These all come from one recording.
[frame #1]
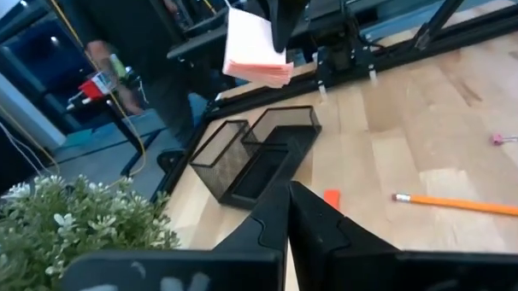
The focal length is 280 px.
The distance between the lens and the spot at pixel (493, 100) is 39 cm.
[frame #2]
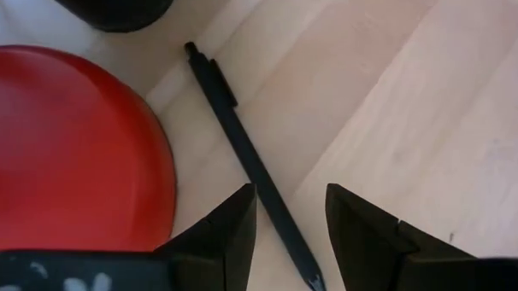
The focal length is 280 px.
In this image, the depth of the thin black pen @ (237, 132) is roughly 14 cm.
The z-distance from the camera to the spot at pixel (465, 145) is 14 cm.
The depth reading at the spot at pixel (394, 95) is 15 cm.
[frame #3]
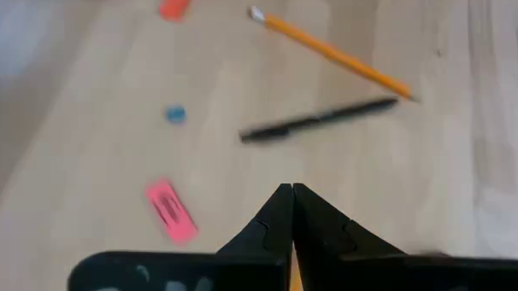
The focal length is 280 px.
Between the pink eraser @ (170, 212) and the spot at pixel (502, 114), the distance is 31 cm.
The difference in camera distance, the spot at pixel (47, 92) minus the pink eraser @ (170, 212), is 4 cm.
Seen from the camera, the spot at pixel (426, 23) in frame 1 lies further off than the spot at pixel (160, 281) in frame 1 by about 49 cm.
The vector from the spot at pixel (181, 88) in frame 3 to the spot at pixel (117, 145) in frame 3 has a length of 7 cm.
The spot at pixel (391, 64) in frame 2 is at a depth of 15 cm.
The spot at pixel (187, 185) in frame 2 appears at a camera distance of 14 cm.
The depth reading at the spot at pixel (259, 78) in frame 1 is 32 cm.
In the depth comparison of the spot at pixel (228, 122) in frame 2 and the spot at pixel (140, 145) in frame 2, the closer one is the spot at pixel (140, 145) in frame 2.
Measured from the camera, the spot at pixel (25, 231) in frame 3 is 21 cm away.
